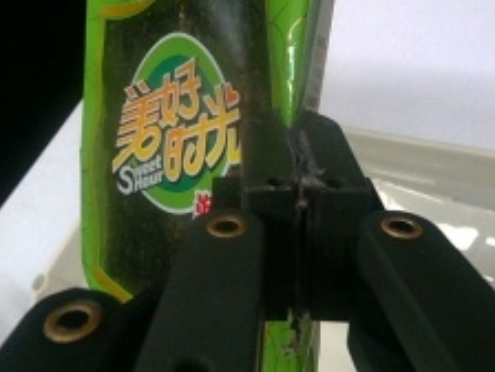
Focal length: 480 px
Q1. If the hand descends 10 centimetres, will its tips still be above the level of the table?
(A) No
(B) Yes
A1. (B)

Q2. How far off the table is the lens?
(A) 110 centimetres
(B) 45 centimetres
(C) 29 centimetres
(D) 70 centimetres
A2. (C)

